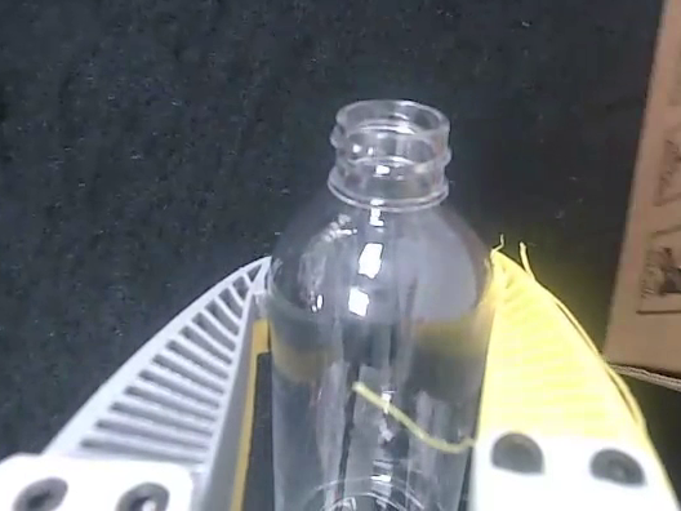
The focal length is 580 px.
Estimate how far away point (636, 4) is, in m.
0.20
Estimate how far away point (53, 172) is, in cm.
17.0
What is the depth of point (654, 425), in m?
0.17
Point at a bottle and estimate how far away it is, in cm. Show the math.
Pixel: (365, 340)
Endpoints: (266, 305), (489, 305)
Apparent size = 489 - 266 = 223 px
Real size ≈ 4.1 cm
Depth = focal length × real size / apparent size = 580 × 4.1 / 223 = 10.7 cm
